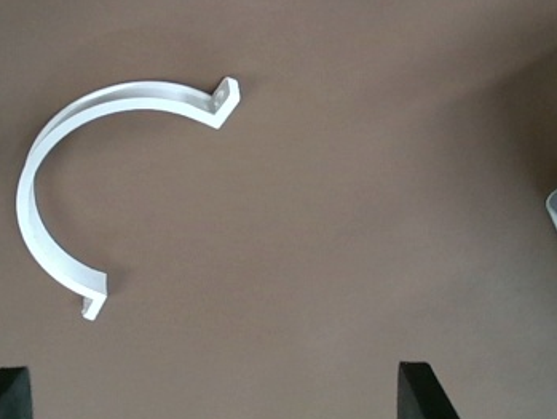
(1) how far is the curved white strip @ 136,95 off the gripper centerline, left or right, in centimetres?
Solution: left by 6.4
(2) on the wrist cam picture how far up or down is the curved white strip @ 136,95 from where the fingers aim
Report lengths in centimetres.
Solution: up by 7.1
(3) In the approach direction, what's the distance between the fingertips and the curved white strip @ 136,95, in centimetres?
Solution: 22.0
